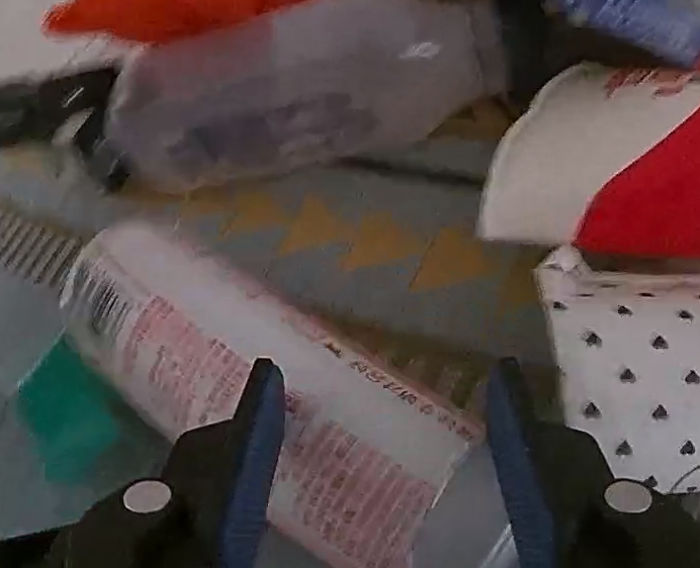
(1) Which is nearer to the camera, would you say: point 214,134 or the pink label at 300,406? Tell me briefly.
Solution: Going with the pink label at 300,406.
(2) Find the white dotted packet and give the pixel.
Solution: 696,373
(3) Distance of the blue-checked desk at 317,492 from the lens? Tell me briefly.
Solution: I don't see any blue-checked desk in this image.
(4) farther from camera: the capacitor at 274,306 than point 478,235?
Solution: I can't spot any capacitor.
